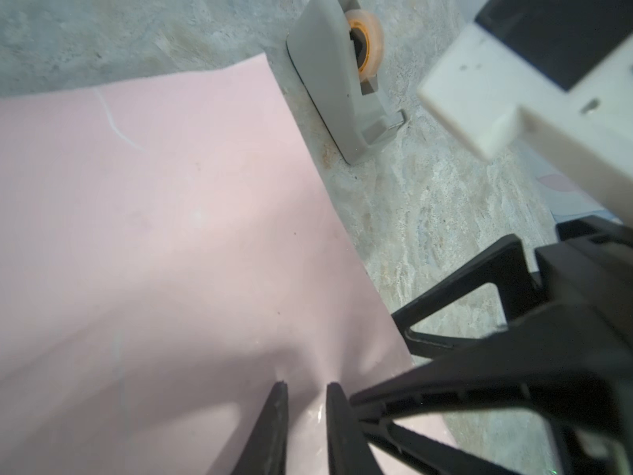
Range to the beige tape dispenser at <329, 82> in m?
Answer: 0.217
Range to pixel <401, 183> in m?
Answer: 0.276
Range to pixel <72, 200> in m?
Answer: 0.075
